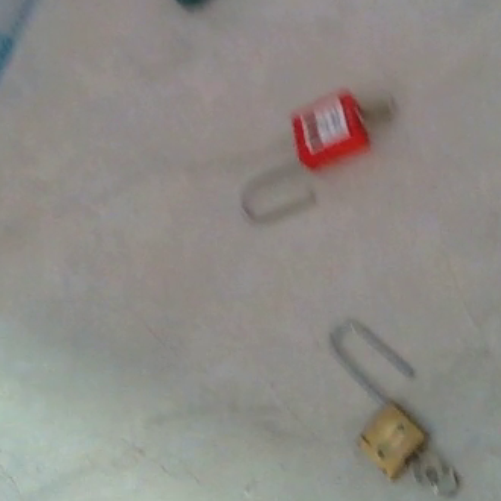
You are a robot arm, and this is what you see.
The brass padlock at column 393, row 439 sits 25 cm from the gripper's fingertips.
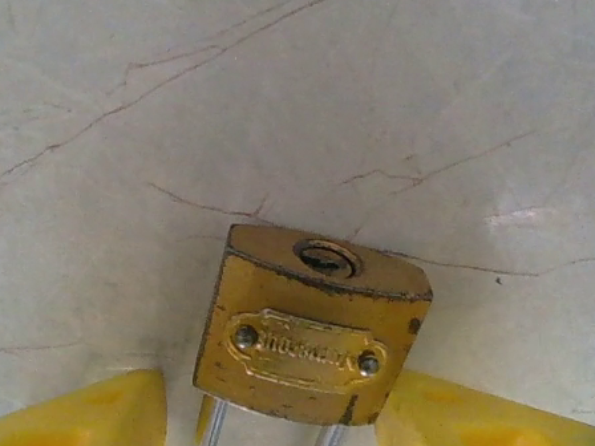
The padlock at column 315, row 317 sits 3 cm from the gripper's fingertips.
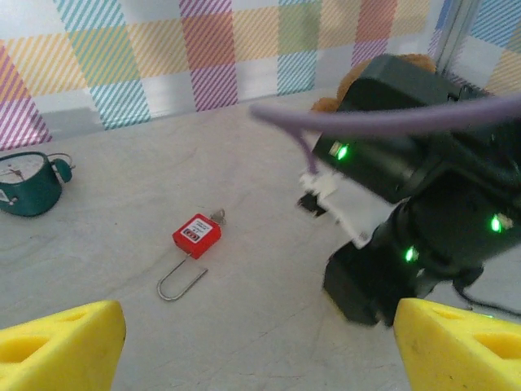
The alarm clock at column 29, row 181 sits 43 cm from the gripper's fingertips.
